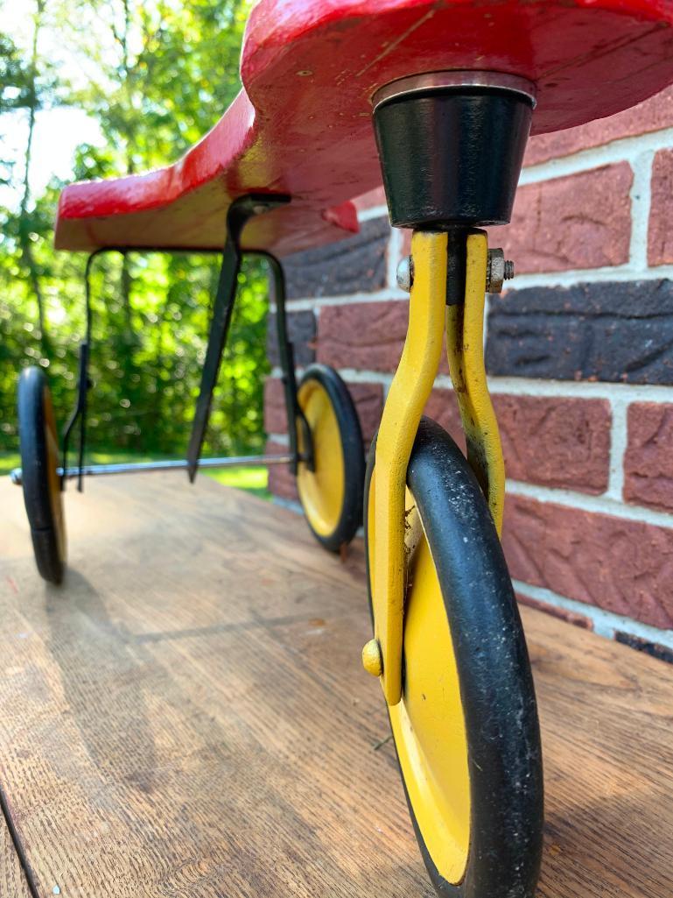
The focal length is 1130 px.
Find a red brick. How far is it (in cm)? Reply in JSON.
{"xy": [543, 438], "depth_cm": 77.4}
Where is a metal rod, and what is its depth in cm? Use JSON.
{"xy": [163, 467], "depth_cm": 92.1}
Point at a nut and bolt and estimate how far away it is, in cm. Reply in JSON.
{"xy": [493, 272], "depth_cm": 52.0}
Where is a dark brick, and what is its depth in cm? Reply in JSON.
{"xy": [341, 265], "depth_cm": 98.6}
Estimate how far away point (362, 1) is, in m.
0.441
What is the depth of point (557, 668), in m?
0.690
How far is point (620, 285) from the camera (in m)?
0.711
